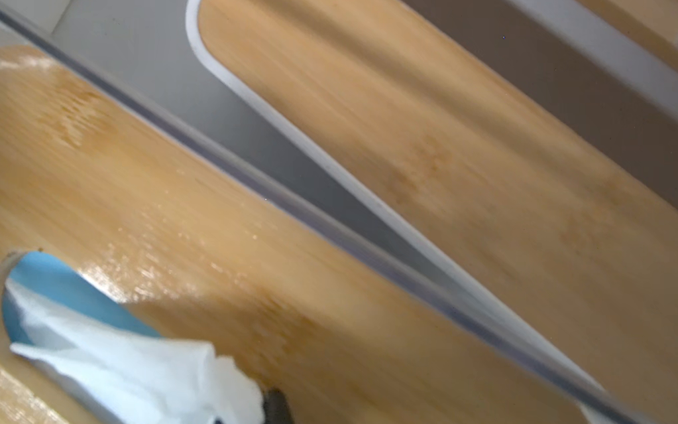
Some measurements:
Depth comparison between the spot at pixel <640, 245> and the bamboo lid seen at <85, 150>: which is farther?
spot at pixel <640, 245>
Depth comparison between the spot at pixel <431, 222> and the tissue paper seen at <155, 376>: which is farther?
spot at pixel <431, 222>
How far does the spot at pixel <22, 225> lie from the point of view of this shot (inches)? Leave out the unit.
3.8
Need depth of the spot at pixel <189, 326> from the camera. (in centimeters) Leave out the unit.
10.1
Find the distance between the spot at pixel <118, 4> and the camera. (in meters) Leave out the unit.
0.168
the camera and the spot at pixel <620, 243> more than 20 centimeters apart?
no
